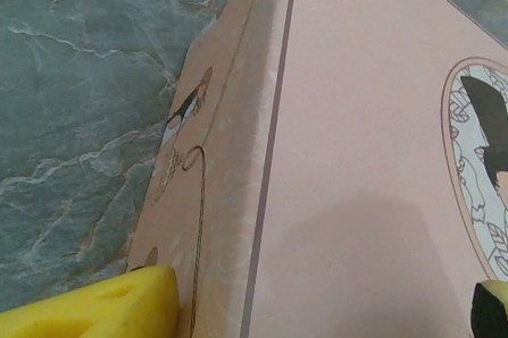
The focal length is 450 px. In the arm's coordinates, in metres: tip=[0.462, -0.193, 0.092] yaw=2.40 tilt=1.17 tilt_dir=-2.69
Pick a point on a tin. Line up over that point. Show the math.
Tin: at (361, 152)
Spot straight below the gripper: (327, 306)
Error right in the picture: about 0.001 m
Error up in the picture: about 0.032 m
Picture right, in the arm's axes = (cos(yaw), sin(yaw)) = (cos(2.40), sin(2.40)) = (-0.737, 0.675)
Picture up, in the arm's axes = (-sin(yaw), cos(yaw)) = (-0.675, -0.737)
Move = error right * picture right + error up * picture up = 0.001 * (-0.737, 0.675) + 0.032 * (-0.675, -0.737) = (-0.022, -0.023) m
Goal = tip + move = (0.462, -0.193) + (-0.022, -0.023) = (0.440, -0.216) m
Length of the move = sqrt((-0.022)^2 + (-0.023)^2) = 0.032 m
Lined up before the move (within 0.02 m)? 0.032 >= 0.02, so no
